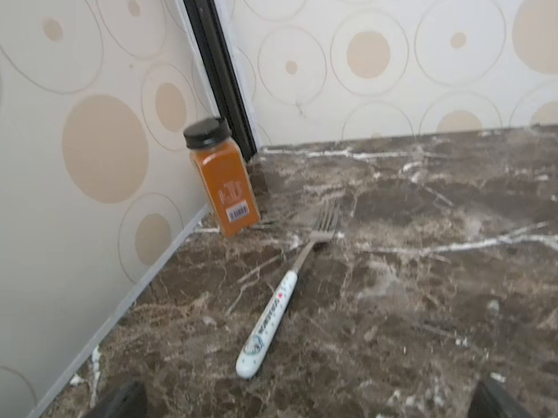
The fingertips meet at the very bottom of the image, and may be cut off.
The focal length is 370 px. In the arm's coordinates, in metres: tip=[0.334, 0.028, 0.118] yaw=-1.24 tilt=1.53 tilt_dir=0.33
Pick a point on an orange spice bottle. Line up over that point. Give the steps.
Orange spice bottle: pixel (224, 178)
Going straight down, the gripper lands: below the image
Gap right in the image ≈ -0.087 m
Gap up in the image ≈ 0.256 m
Image right, in the arm's axes = (cos(yaw), sin(yaw)) = (cos(-1.24), sin(-1.24)) = (0.325, -0.946)
Image up, in the arm's axes = (-sin(yaw), cos(yaw)) = (0.946, 0.325)
Move = gap right * image right + gap up * image up = -0.087 * (0.325, -0.946) + 0.256 * (0.946, 0.325) = (0.214, 0.166) m
Goal = tip + move = (0.334, 0.028) + (0.214, 0.166) = (0.548, 0.194) m
Distance to move = sqrt(0.214^2 + 0.166^2) = 0.271 m
Already lined up (within 0.02 m)? 0.271 >= 0.02, so no
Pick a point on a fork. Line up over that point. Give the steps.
Fork: pixel (280, 300)
Going straight down, the gripper lands: below the image
Gap right in the image ≈ -0.039 m
Gap up in the image ≈ 0.146 m
Image right, in the arm's axes = (cos(yaw), sin(yaw)) = (cos(-1.24), sin(-1.24)) = (0.325, -0.946)
Image up, in the arm's axes = (-sin(yaw), cos(yaw)) = (0.946, 0.325)
Move = gap right * image right + gap up * image up = -0.039 * (0.325, -0.946) + 0.146 * (0.946, 0.325) = (0.125, 0.084) m
Goal = tip + move = (0.334, 0.028) + (0.125, 0.084) = (0.459, 0.112) m
Distance to move = sqrt(0.125^2 + 0.084^2) = 0.151 m
Already lined up (within 0.02 m)? 0.151 >= 0.02, so no
